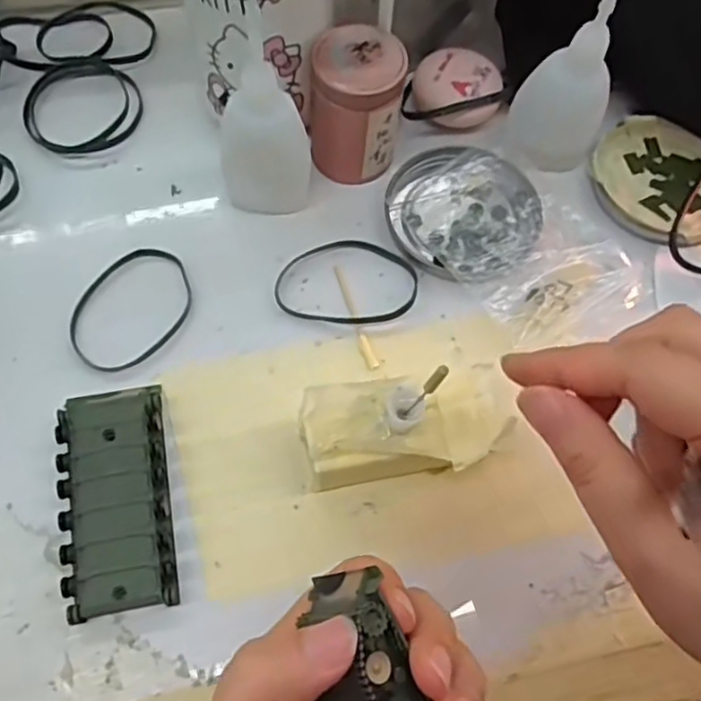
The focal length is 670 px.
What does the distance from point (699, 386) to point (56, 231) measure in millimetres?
300

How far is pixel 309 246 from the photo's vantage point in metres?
0.347

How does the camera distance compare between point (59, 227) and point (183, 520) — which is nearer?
point (183, 520)

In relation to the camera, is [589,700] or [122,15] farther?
[122,15]

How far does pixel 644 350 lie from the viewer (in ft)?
0.645

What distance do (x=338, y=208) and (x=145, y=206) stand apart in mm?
101

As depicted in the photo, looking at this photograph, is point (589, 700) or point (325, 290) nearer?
point (589, 700)

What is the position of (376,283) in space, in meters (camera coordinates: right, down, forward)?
(0.013, -0.033, 0.340)

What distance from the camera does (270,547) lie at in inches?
11.20

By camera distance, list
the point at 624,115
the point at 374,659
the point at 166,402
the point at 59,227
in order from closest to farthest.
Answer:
the point at 374,659 → the point at 166,402 → the point at 59,227 → the point at 624,115

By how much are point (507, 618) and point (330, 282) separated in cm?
17.4

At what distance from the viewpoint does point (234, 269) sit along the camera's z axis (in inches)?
13.21

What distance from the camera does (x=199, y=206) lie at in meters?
0.355

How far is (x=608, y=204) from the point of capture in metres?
0.362

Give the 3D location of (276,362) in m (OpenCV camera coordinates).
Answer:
(-0.035, 0.006, 0.318)

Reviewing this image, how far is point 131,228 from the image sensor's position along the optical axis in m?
0.345

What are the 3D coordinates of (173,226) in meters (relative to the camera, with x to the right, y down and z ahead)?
(-0.091, -0.064, 0.347)

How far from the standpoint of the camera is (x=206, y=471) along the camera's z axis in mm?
295

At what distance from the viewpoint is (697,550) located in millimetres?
183

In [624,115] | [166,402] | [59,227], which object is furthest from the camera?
[624,115]

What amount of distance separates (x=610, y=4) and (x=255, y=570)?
0.285 meters

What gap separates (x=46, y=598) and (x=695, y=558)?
0.785ft

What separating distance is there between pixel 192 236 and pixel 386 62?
12.6cm
